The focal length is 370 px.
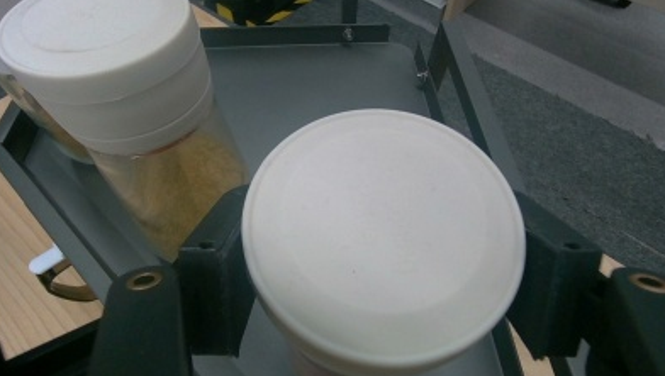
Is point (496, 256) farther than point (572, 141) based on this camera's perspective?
No

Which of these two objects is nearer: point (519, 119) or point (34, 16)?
point (34, 16)

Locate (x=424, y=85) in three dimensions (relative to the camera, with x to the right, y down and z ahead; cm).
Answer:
(7.9, -8.8, 31.3)

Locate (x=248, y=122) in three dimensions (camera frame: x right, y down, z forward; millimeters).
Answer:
(-68, -53, 297)

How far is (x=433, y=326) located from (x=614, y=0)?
7.501ft

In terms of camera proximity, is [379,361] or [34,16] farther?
[34,16]

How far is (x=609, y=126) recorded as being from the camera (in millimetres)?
1325

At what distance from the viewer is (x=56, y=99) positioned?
4.31 inches

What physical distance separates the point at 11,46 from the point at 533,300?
15.7 cm

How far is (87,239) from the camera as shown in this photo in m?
0.232

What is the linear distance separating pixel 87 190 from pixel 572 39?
1.906 m

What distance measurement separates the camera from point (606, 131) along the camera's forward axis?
4.309ft

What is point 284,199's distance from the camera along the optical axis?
0.081m

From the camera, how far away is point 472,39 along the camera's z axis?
1.583m

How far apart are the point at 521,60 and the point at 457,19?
353 millimetres

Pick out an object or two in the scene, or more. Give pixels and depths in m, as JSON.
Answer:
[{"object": "tan jar", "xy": [114, 73], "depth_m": 0.106}]

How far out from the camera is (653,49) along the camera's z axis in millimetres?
1537

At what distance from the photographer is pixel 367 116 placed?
0.303 ft
